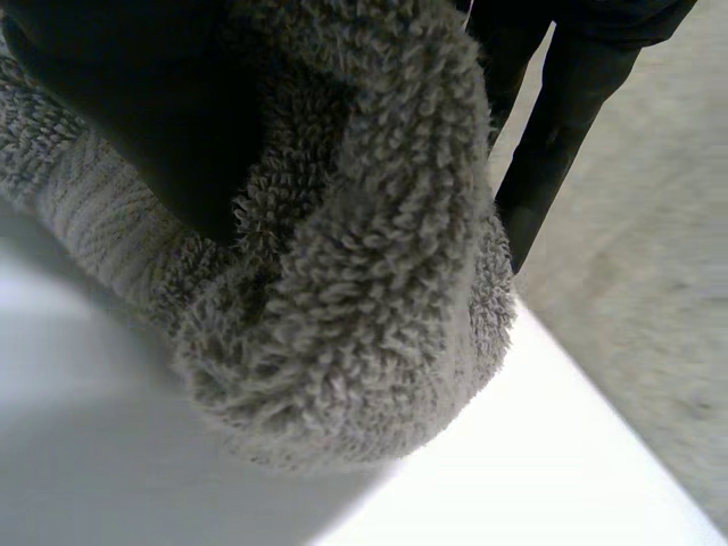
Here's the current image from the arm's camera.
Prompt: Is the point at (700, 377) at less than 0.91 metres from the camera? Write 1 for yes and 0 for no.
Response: 1

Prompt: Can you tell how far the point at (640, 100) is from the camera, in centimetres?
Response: 57.0 centimetres

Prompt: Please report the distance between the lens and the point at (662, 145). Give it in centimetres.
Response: 55.1 centimetres

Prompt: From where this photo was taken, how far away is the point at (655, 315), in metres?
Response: 0.533 metres

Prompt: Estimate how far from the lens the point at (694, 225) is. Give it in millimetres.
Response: 522 millimetres

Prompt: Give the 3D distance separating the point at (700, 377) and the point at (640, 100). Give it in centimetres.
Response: 34.6 centimetres

